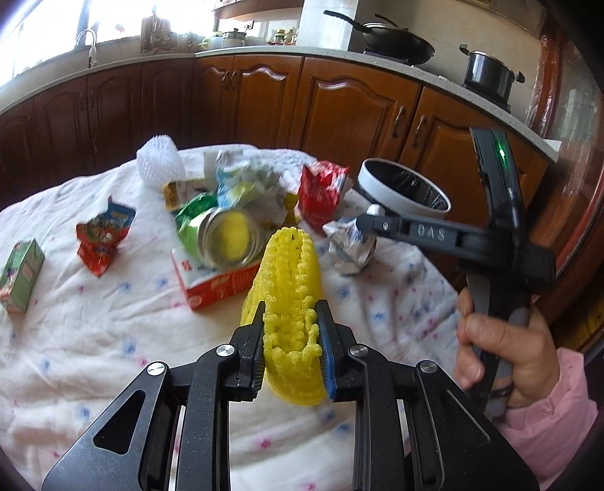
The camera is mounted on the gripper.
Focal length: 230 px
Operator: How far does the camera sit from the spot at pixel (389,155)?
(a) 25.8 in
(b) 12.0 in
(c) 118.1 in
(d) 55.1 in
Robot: a
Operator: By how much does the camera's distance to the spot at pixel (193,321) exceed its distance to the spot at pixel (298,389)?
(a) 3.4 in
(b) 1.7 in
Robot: a
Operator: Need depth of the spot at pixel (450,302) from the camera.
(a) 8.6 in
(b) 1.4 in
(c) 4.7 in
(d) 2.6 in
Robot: a
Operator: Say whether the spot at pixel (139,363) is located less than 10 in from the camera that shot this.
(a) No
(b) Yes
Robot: b
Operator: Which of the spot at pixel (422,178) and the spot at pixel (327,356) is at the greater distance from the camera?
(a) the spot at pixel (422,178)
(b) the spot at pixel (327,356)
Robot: a
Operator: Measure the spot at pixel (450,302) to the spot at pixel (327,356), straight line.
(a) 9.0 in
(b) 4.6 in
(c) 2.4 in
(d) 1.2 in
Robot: a
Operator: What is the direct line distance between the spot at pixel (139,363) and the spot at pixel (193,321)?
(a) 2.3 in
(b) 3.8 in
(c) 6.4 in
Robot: a
